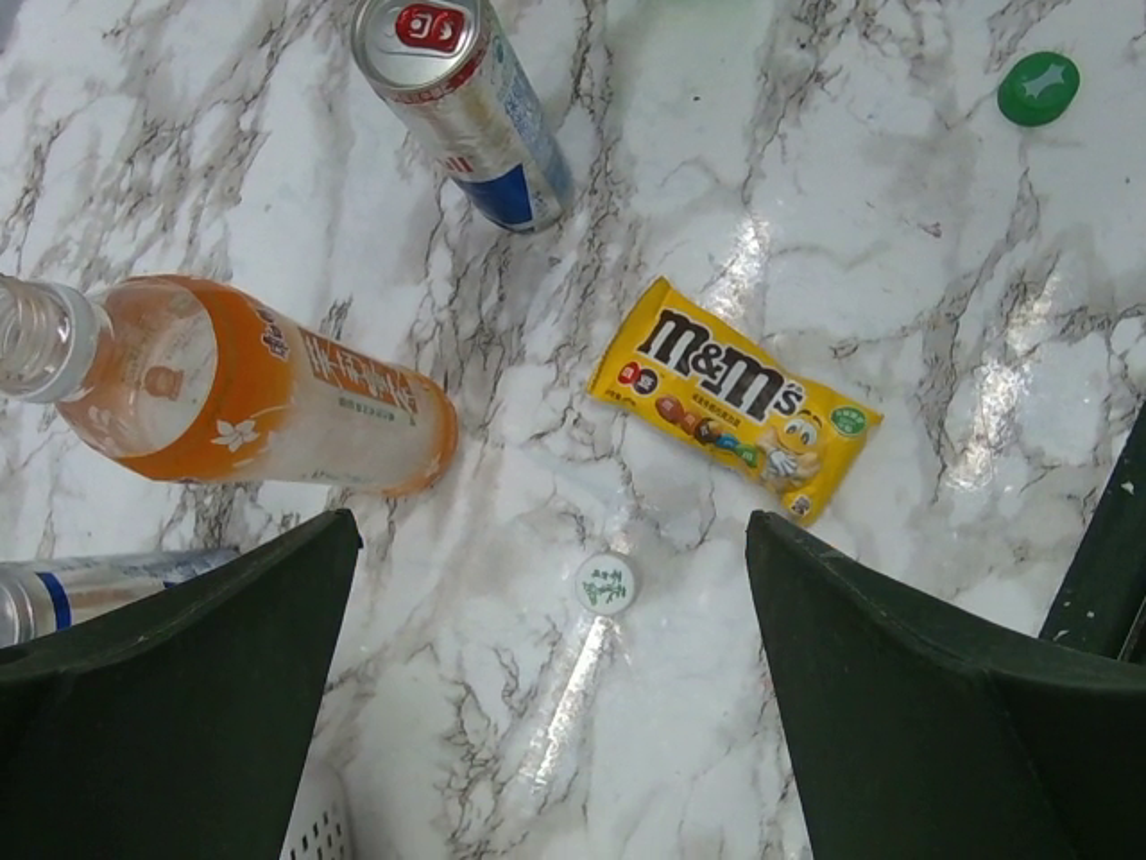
Q: If objects are stored in an array ordered by image column, with index 0 at the left, which gets index 0: the white cap seen at (606, 581) or the orange-labelled bottle seen at (176, 375)?
A: The orange-labelled bottle.
Q: Starting at the white cap seen at (606, 581) and applying the offset to the orange-labelled bottle seen at (176, 375) twice, on which side of the orange-labelled bottle seen at (176, 375) do you land, left or right?
A: Left.
Q: If y grows downward from the top of the photo, does the orange-labelled bottle seen at (176, 375) have a smaller y than the white cap seen at (606, 581)?
A: Yes.
Q: If this photo were flipped upside down, would the orange-labelled bottle seen at (176, 375) appear below the white cap seen at (606, 581)?
A: Yes.
